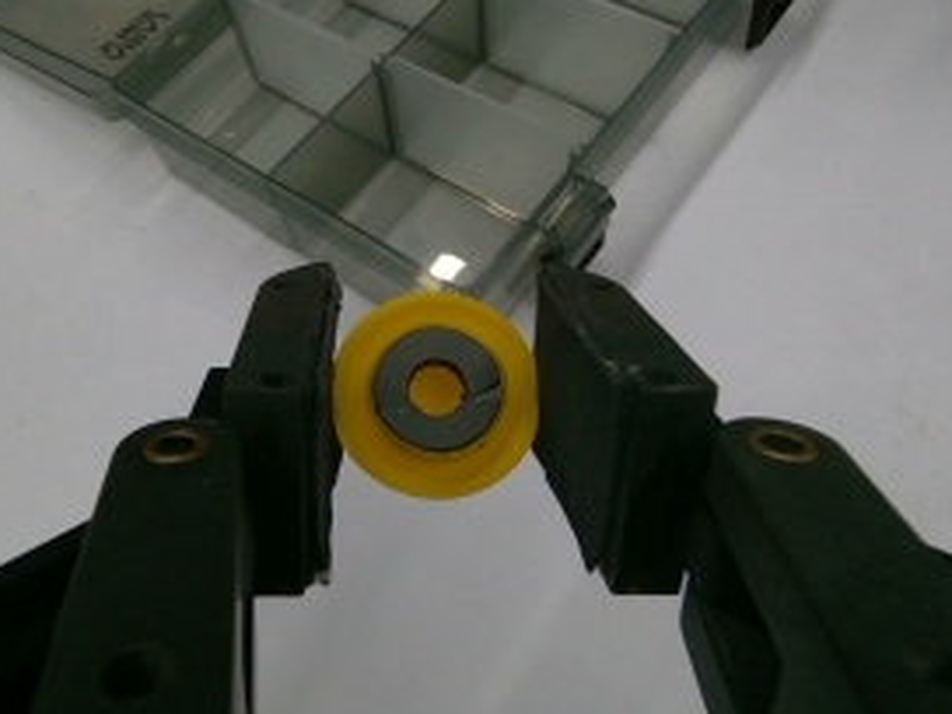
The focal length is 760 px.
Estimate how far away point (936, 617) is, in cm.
5.3
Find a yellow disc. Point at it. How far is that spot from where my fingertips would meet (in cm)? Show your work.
Where the fingertips would meet: at (449, 379), depth: about 11.4 cm
Yellow disc: at (425, 474), depth: about 9.4 cm
Ahead = object depth - fingertip depth = 9.4 - 11.4 = -2.0 cm
Right of the fingertips: about -0.5 cm
Down from the fingertips: about 1.0 cm
Straight-line distance = sqrt(ahead^2 + right^2 + down^2) = sqrt((-2.0)^2 + (-0.5)^2 + 1.0^2) = 2.3 cm
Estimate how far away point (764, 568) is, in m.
0.062
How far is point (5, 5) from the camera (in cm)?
30.5
